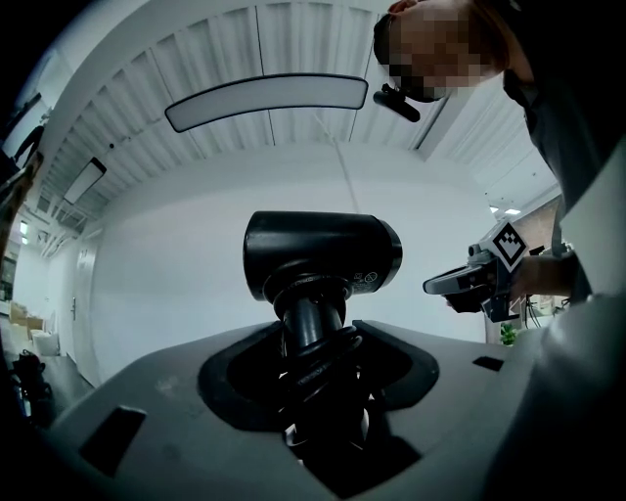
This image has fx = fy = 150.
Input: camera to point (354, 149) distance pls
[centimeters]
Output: 121.2
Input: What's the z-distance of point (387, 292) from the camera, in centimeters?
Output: 81.8
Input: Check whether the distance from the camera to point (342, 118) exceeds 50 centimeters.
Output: Yes
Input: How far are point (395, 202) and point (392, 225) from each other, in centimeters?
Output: 22.4
